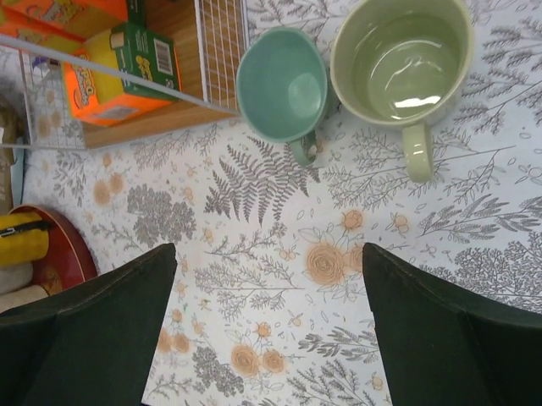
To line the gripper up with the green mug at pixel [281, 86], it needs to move 1 centimeter right.
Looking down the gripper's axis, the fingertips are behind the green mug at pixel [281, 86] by 22 centimeters.
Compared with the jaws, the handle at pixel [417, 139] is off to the right.
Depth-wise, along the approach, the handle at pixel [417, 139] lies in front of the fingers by 9 centimeters.
